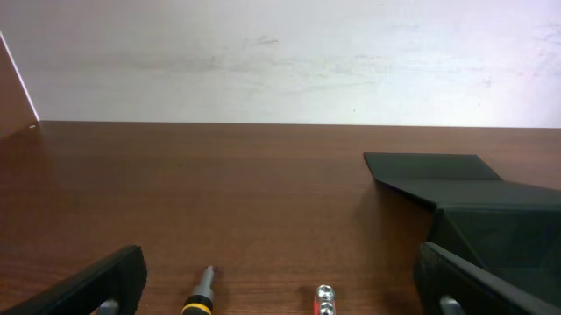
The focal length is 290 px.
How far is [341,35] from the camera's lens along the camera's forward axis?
0.550m

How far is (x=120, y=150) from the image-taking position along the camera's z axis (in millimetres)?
529

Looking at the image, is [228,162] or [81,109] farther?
[81,109]

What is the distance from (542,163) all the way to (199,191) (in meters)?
0.590

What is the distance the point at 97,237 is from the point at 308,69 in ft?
1.515

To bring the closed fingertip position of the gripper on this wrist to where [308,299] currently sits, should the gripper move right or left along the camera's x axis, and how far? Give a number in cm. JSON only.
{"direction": "right", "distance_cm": 2.6}

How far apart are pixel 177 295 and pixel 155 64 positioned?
474 mm

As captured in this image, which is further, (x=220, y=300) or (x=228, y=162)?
(x=228, y=162)

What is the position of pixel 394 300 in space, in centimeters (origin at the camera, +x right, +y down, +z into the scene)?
(10.9, 13.8, 27.3)

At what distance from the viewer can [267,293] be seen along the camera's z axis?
10.93 inches

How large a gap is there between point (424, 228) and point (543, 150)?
0.383 metres

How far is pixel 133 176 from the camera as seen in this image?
0.454 meters

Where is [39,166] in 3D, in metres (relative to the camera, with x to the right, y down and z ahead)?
(-0.408, 0.014, 0.475)

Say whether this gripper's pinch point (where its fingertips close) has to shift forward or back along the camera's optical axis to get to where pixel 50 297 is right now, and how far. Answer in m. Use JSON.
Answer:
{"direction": "back", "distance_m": 0.035}

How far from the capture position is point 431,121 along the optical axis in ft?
2.076

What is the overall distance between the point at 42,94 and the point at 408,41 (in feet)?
2.540

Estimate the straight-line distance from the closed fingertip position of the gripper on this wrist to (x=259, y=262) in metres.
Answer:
0.230

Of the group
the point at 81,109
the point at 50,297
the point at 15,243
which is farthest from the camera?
the point at 81,109

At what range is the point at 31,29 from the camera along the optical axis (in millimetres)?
549

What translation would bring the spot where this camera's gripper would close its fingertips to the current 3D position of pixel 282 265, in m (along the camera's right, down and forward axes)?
(0.002, 0.082, 0.212)

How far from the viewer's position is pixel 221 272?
0.297 metres

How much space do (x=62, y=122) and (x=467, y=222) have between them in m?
0.776

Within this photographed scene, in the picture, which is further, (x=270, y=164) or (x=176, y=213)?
(x=270, y=164)

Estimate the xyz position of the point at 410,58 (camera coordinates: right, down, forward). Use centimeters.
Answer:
(25.9, -20.1, 56.8)

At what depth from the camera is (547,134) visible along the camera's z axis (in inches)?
23.72

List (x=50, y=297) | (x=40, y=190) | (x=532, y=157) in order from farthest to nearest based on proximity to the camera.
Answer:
(x=532, y=157) → (x=40, y=190) → (x=50, y=297)

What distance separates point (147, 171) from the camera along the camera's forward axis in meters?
0.467
